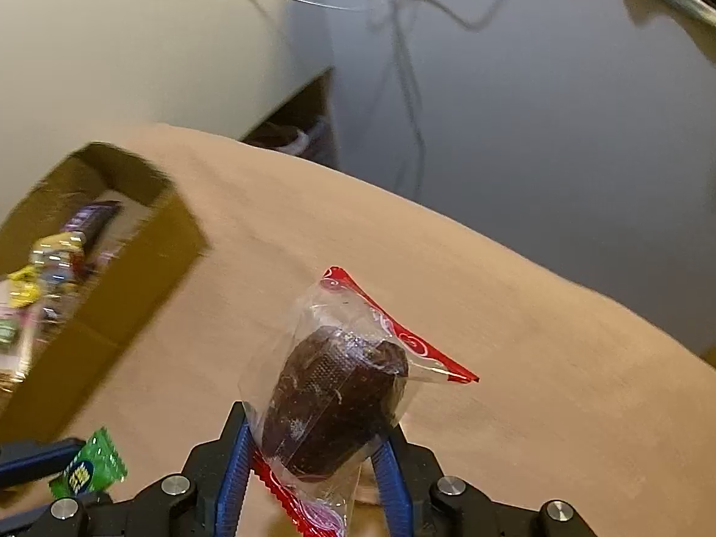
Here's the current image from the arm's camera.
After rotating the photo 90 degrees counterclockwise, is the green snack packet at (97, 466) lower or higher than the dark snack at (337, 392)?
lower
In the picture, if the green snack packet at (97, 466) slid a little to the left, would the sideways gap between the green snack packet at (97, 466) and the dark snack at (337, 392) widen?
yes
